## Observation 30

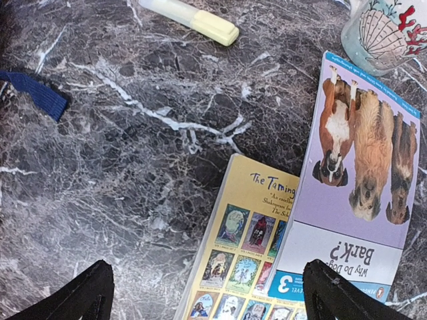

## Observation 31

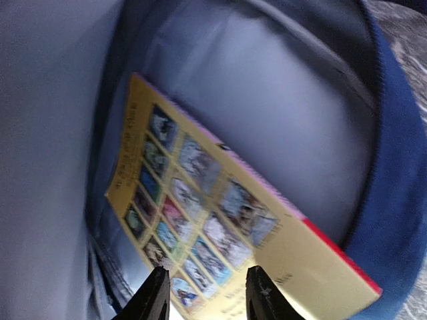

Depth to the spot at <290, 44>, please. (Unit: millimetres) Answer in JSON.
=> {"answer_mm": 128}
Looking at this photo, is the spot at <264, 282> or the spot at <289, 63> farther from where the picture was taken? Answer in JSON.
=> {"answer": "spot at <289, 63>"}
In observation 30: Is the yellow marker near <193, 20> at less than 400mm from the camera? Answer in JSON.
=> {"answer": true}
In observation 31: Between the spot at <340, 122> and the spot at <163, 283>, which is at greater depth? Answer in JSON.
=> {"answer": "spot at <340, 122>"}
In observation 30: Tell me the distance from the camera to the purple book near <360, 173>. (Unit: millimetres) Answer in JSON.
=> {"answer_mm": 173}
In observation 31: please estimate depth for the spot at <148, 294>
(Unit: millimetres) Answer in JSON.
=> {"answer_mm": 69}
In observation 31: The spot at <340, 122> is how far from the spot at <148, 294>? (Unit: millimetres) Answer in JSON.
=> {"answer_mm": 132}
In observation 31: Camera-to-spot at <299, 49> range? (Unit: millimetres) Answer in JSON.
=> {"answer_mm": 125}
